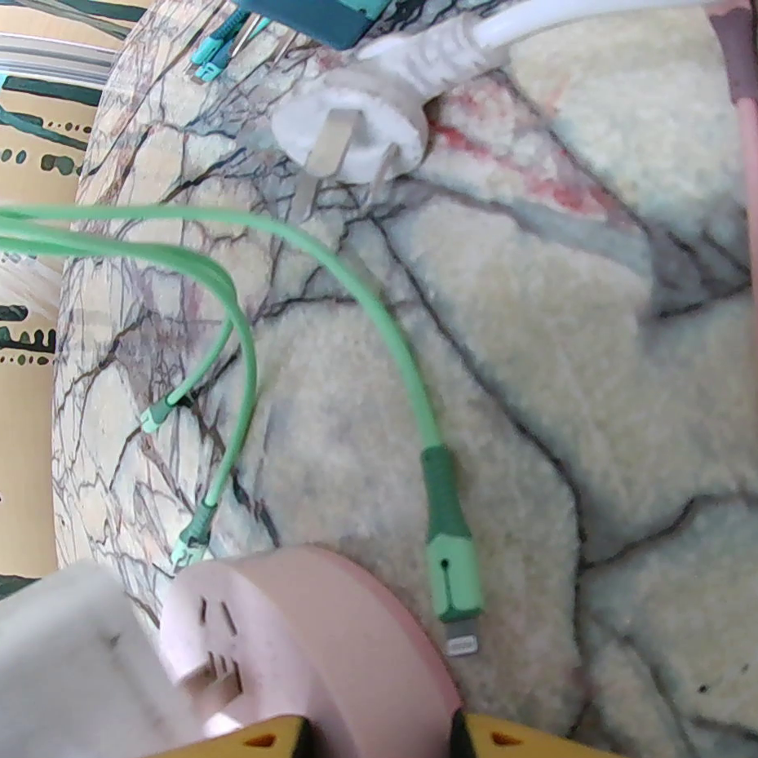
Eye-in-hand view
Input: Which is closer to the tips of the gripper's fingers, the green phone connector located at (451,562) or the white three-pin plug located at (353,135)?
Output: green phone connector
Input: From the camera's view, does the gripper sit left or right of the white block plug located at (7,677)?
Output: right
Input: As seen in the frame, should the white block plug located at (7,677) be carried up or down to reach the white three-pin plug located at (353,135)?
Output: up
